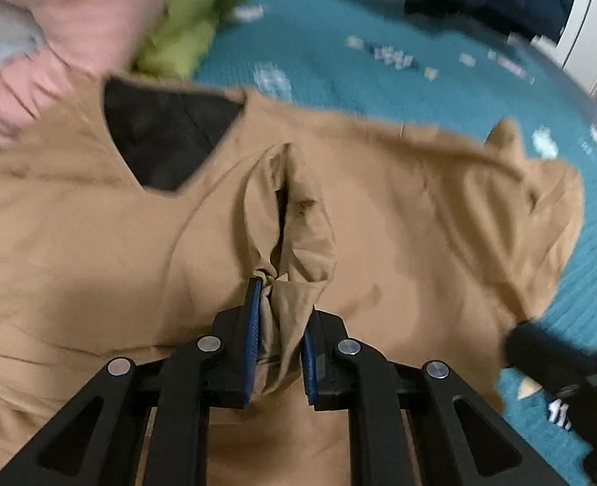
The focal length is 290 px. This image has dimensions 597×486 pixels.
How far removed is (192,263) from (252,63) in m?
0.30

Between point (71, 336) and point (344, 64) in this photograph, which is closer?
point (71, 336)

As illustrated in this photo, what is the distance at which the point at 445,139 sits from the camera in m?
0.20

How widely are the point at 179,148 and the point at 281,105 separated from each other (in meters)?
0.11

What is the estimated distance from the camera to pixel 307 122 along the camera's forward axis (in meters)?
0.25

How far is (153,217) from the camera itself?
0.17 m

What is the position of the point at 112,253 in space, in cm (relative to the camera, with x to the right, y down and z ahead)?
(-11.2, 0.9, 15.1)

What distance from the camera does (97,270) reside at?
0.14 metres

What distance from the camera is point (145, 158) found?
0.19 metres

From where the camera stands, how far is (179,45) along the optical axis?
26.7 cm

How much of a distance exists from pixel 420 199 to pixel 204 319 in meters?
0.18

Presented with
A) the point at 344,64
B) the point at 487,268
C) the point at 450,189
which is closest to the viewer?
the point at 487,268

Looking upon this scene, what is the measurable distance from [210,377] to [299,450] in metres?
0.10

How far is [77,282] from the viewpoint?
0.438 feet

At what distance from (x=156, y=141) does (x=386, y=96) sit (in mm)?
273

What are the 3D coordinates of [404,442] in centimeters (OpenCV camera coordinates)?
(2.3, 4.2, 4.8)

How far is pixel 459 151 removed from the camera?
19.1 centimetres

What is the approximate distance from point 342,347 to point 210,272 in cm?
9.8

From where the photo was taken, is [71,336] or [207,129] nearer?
[71,336]

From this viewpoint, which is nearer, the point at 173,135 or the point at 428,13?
the point at 173,135

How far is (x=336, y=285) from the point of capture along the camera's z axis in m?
0.17

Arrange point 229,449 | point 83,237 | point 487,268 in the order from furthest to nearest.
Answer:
point 487,268, point 83,237, point 229,449

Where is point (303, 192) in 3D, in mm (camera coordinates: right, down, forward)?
(3, -24, 136)
